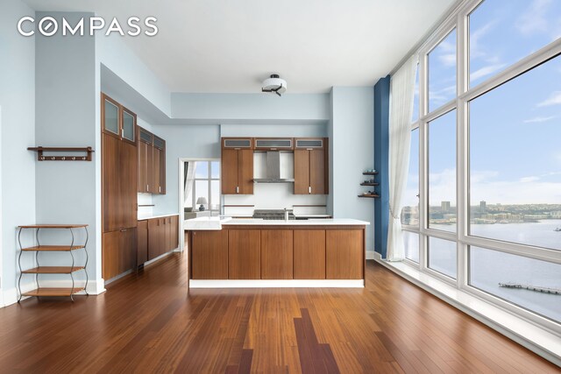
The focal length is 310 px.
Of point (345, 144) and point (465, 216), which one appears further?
point (345, 144)

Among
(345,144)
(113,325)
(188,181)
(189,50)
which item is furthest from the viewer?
(188,181)

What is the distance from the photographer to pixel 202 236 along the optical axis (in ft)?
13.4

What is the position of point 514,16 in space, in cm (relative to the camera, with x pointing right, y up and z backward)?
(217, 159, -287)

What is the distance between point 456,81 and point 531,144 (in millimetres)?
1358

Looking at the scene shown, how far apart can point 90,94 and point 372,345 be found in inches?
161

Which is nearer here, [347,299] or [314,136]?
[347,299]

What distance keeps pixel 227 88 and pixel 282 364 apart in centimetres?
521

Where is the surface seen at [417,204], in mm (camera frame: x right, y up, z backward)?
(2117, -270, -4758)

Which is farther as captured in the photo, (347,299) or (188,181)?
(188,181)

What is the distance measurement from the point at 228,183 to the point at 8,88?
12.3ft

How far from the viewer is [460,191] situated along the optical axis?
352 cm

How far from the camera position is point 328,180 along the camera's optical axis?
255 inches

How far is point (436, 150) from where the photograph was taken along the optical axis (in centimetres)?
429

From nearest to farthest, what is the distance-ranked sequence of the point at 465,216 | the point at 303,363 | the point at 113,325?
1. the point at 303,363
2. the point at 113,325
3. the point at 465,216

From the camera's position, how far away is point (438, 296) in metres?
3.58

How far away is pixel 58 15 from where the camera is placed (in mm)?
3709

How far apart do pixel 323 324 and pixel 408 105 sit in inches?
140

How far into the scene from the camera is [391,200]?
5285 mm

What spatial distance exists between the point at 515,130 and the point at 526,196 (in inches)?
24.1

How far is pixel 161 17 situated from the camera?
3.76 metres

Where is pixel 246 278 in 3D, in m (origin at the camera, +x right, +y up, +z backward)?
(-0.45, -1.21, -4.07)

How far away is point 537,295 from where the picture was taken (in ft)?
8.54
